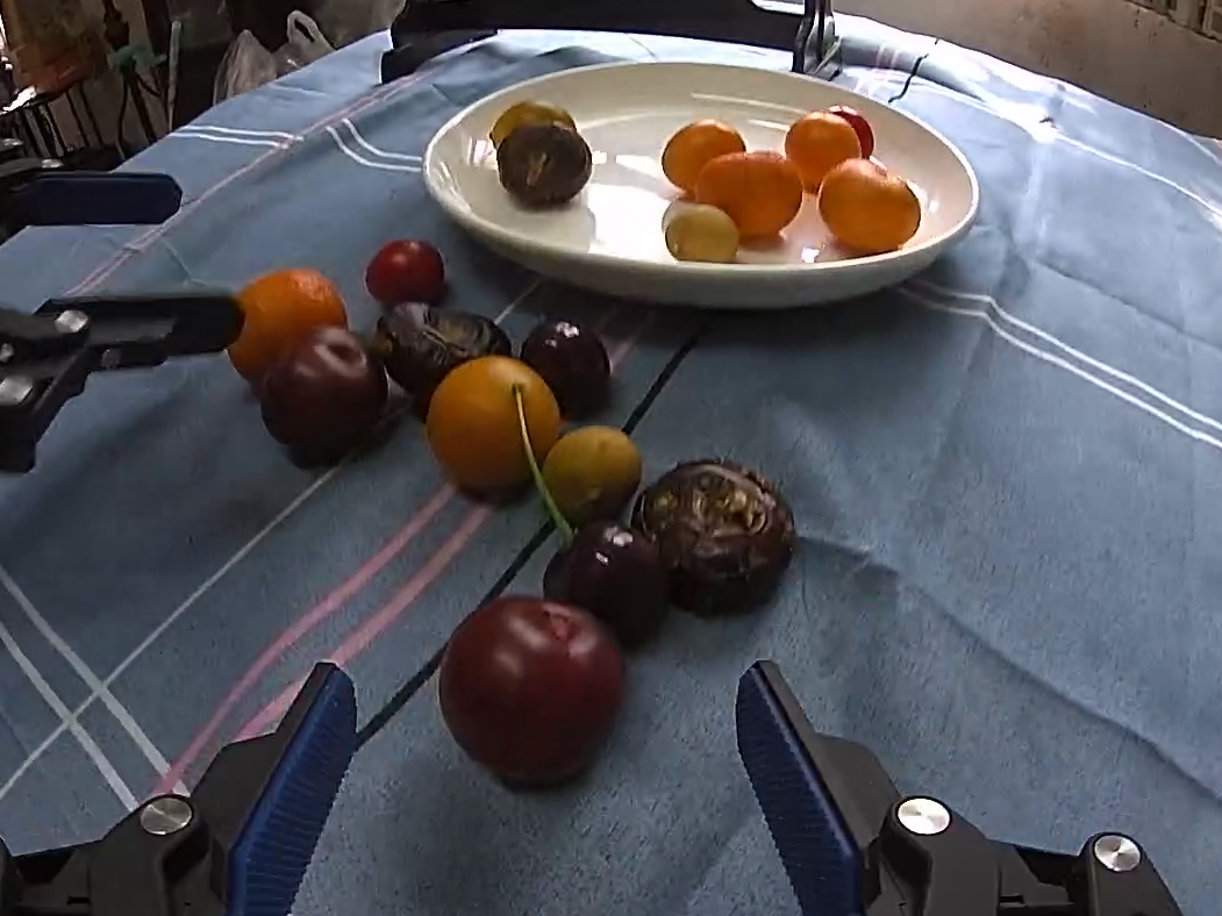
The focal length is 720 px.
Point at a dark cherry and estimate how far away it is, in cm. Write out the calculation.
Position in the image: (566, 352)
Endpoints: (541, 323), (603, 403)
Apparent span = √((603 − 541)² + (403 − 323)²) = 101 px
Physical span ≈ 3.2 cm
Depth = focal length × physical span ÷ apparent span = 720 × 3.2 ÷ 101 = 22.8 cm
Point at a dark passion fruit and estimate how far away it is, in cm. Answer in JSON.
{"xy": [721, 531], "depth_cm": 16.7}
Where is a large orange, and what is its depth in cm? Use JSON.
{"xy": [295, 300], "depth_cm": 23.0}
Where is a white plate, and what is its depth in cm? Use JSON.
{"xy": [734, 95], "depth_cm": 36.5}
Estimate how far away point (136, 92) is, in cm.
167.7
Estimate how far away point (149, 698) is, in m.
0.167
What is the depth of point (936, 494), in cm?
19.0
